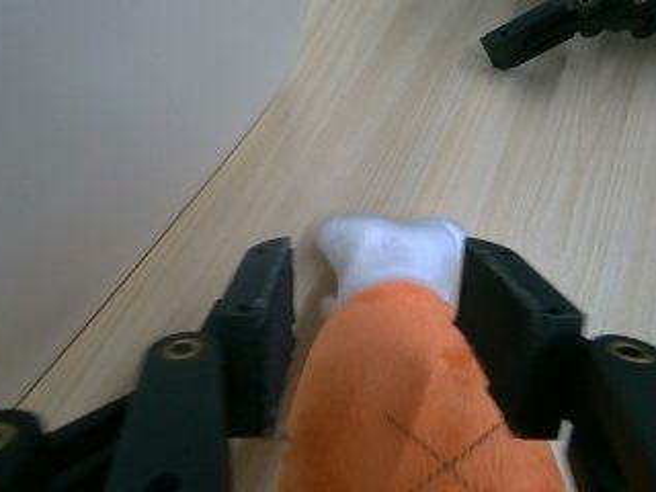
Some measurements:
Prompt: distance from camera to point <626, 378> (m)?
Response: ~0.06 m.

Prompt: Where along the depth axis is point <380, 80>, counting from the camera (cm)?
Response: ~22 cm.

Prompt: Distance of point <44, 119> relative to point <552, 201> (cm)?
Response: ~20 cm.

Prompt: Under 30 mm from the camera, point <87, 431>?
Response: Nope.

